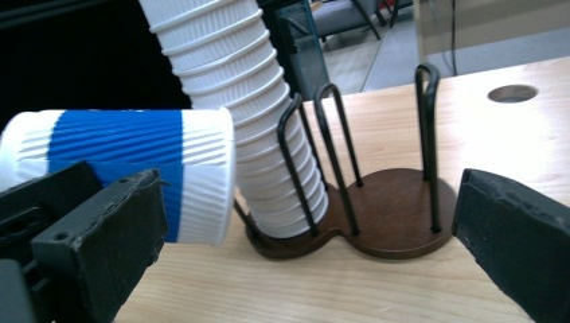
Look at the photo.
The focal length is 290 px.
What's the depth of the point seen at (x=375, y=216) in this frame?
Approx. 26.6 cm
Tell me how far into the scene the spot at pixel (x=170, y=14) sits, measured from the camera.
Approx. 17.9 cm
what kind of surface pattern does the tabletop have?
Light wood grain
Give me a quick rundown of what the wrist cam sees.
A blue and white cup lies sideways at the left, by the dark gripper fingers. Behind it, a tall leaning stack of white cups sits in a dark rack with black wire loops, and the other spot in the rack looks empty. It's all on a light wood table, with part of a chair visible in the background.
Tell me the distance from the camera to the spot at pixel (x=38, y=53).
Approx. 89.8 cm
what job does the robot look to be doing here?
Handling cups at a cup rack
